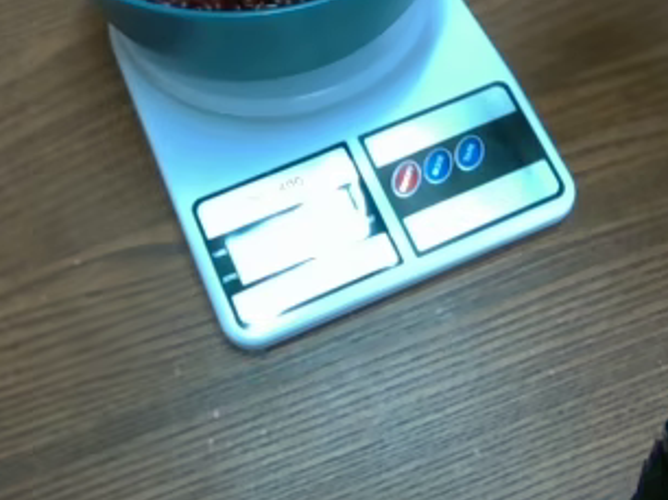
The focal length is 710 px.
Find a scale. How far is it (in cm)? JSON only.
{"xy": [363, 171], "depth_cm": 28.8}
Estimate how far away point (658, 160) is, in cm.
30.7
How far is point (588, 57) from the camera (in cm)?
33.1
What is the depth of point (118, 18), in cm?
24.4
